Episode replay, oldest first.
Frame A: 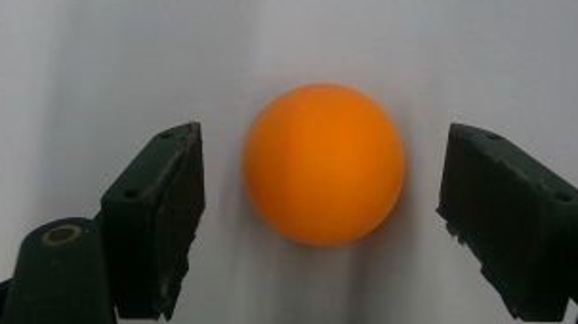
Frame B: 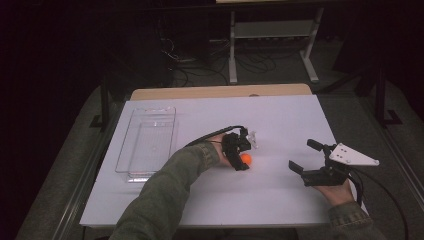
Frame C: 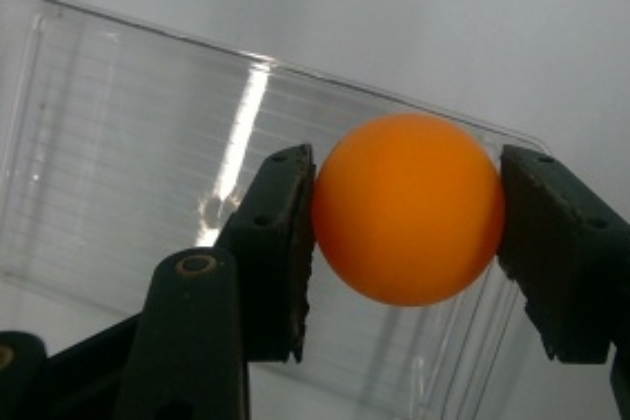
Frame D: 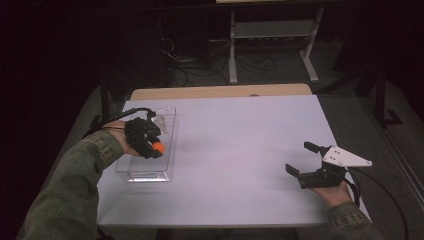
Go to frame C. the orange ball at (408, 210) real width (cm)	3.3
